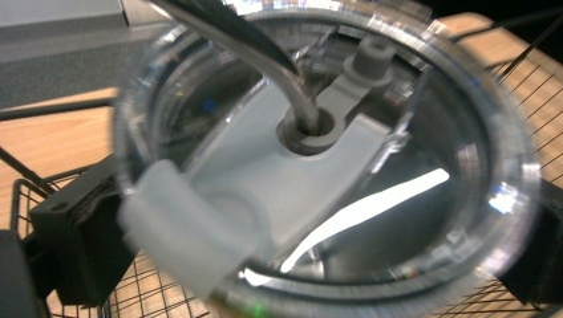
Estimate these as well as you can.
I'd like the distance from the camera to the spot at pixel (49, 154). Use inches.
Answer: Approximately 9.4 in
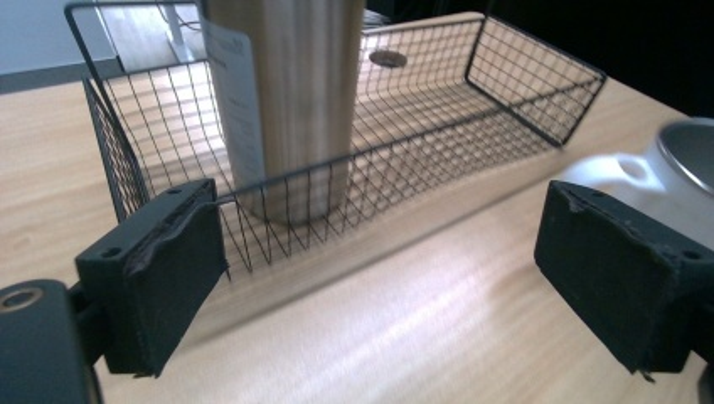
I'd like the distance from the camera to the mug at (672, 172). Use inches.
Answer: Approximately 7.4 in
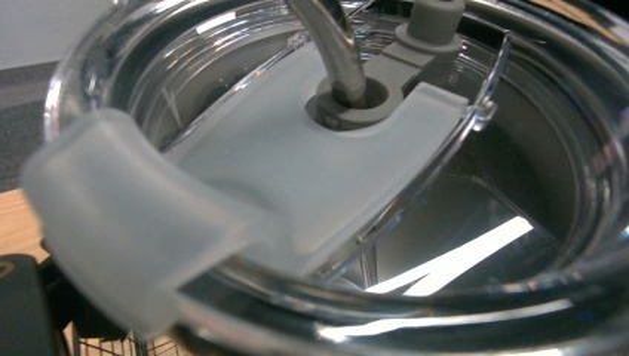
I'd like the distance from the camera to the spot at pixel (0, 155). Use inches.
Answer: Approximately 42.5 in
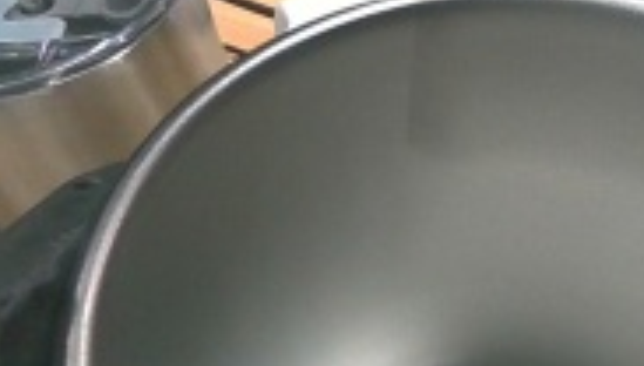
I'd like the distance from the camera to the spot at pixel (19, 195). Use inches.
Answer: Approximately 8.8 in
